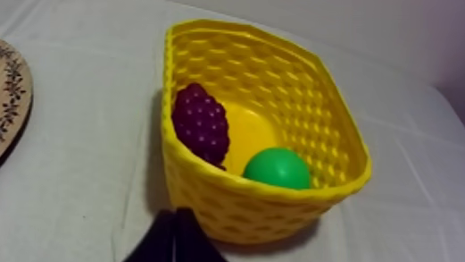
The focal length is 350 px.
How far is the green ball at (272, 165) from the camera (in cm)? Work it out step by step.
Physical size: about 5.9 cm
Edge pixels: (249, 161), (310, 172)
Apparent size = sqrt((310 - 249)^2 + (172 - 161)^2) = 62 px
Distance = focal length * physical size / apparent size = 350 * 5.9 / 62 = 33.3 cm
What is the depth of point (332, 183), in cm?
30.4
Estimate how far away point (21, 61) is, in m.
0.38
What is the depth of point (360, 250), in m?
0.32
